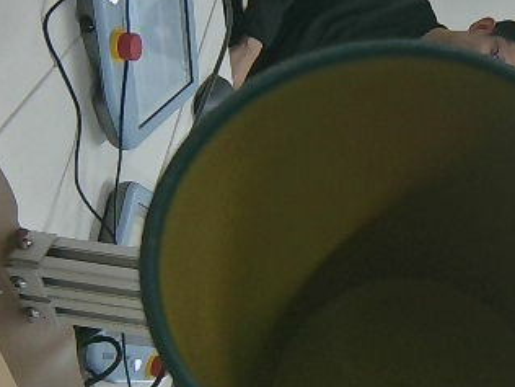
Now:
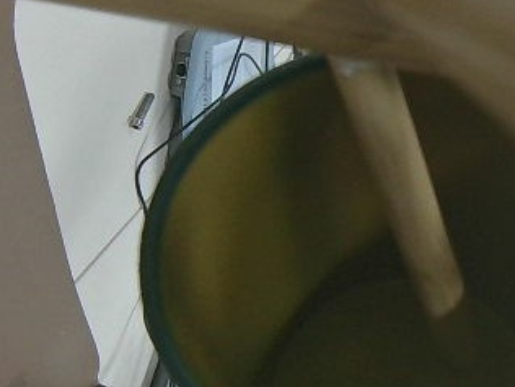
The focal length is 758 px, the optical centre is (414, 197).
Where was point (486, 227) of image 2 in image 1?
moved
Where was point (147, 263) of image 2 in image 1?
on the gripper
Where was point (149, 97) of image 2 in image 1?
out of view
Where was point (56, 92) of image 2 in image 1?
out of view
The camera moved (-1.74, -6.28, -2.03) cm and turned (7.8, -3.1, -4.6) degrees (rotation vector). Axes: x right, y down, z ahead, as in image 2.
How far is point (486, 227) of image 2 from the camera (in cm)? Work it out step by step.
Same point in image 1: it moved, so can't triangulate
Estimated depth ≈ 15.8 cm
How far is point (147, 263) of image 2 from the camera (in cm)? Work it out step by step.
Same point in image 1: it moves with the camera, so can't triangulate
Estimated depth ≈ 11.6 cm
